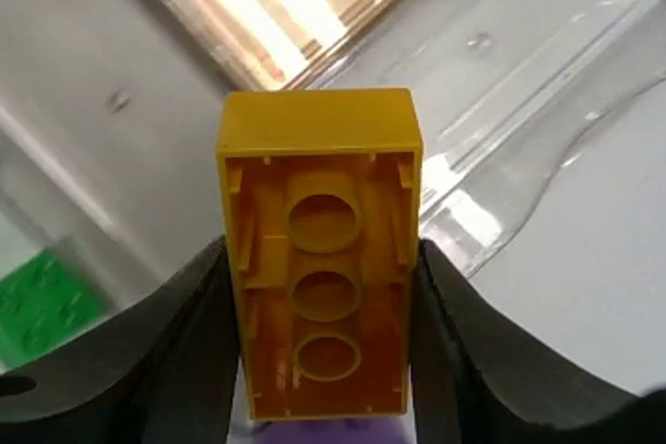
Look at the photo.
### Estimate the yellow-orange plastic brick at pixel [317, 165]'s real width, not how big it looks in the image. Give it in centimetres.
I'd estimate 3.1 cm.

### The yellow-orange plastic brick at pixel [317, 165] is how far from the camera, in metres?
It's 0.121 m away.

